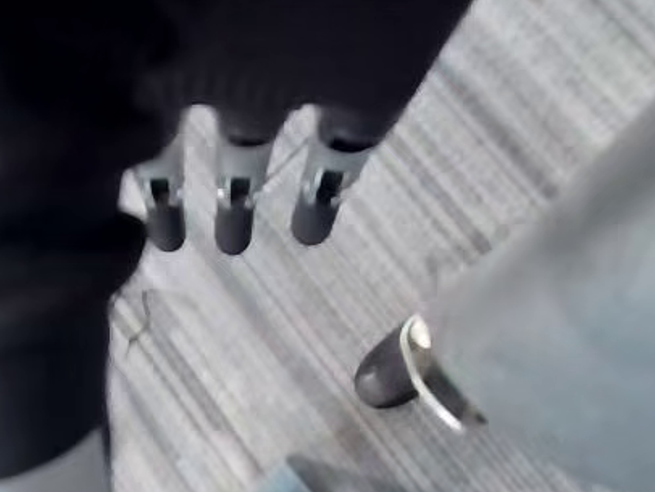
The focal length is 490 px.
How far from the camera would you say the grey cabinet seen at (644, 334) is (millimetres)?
111

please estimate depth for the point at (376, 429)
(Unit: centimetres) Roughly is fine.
53

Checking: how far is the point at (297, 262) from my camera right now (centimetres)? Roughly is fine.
56

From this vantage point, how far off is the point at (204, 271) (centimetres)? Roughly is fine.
58

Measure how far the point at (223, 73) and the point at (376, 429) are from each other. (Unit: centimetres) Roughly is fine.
51

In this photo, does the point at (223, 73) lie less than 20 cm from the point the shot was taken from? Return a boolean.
True

